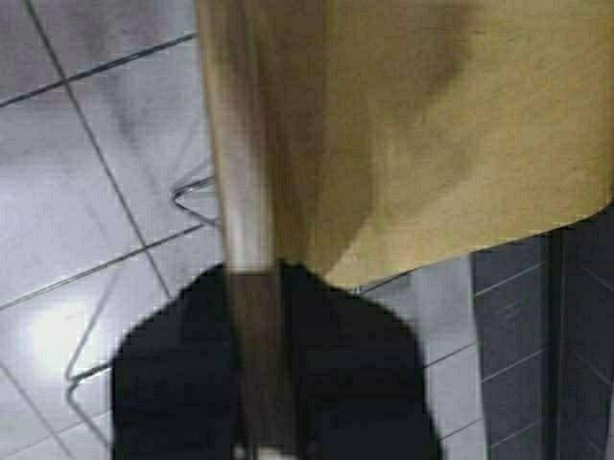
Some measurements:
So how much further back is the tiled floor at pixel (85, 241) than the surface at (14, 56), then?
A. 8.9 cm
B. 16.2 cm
B. 16.2 cm
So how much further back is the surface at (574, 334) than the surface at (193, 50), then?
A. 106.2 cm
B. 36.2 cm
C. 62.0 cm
C. 62.0 cm
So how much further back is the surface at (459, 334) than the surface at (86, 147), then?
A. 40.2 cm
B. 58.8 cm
A. 40.2 cm
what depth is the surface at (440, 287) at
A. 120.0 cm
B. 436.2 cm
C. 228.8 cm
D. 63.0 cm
A. 120.0 cm
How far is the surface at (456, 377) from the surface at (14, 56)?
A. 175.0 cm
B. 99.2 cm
B. 99.2 cm
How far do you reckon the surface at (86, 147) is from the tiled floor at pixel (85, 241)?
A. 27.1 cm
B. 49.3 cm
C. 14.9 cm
C. 14.9 cm
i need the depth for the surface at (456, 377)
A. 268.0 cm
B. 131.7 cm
B. 131.7 cm
